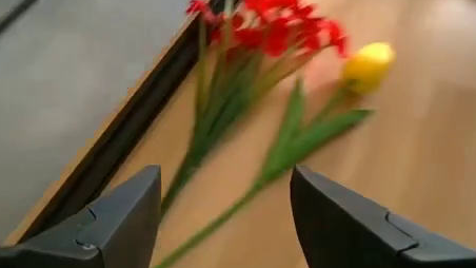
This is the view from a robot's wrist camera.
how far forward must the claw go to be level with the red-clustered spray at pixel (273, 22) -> 8.4 inches forward.
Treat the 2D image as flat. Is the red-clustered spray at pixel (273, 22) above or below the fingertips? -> In the 2D image, the red-clustered spray at pixel (273, 22) is above the fingertips.
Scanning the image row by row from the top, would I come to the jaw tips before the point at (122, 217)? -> Yes.
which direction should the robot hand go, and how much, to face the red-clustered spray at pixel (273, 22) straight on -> Needs 2.2 inches to the right and 1.3 inches up to point at the red-clustered spray at pixel (273, 22).
